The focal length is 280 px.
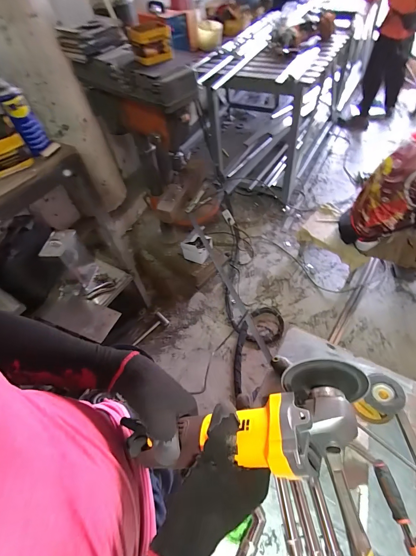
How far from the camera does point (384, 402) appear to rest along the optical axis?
0.52 m

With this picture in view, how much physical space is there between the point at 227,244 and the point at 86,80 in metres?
1.22

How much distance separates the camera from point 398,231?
1.30 m

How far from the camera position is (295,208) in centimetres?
217.9

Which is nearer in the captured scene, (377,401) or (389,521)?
(389,521)

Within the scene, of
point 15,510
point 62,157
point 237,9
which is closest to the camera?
point 15,510

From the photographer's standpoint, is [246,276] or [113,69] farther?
[246,276]

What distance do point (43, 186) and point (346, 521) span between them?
1.03 meters

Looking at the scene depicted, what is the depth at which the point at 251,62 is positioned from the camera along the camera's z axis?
1615 millimetres

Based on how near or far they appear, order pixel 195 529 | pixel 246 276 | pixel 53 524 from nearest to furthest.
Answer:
pixel 53 524, pixel 195 529, pixel 246 276

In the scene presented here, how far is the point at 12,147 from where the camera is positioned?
79.8cm

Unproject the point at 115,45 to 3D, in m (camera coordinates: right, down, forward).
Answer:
(-0.386, -0.972, 1.144)

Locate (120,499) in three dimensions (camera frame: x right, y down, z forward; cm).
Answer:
(-9.9, 24.9, 33.5)

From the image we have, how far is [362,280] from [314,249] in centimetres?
36.3

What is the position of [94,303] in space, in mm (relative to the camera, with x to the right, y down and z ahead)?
(-523, 112, 1318)

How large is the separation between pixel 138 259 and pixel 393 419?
1.77 meters

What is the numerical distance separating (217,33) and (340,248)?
170.0cm

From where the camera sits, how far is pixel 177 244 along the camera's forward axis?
1914 mm

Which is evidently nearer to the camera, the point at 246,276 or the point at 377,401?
the point at 377,401

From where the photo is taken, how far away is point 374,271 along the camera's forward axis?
1.73 metres

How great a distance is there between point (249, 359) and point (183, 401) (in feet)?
3.82

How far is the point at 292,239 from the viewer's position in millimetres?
1961

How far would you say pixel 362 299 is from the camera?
64.82 inches
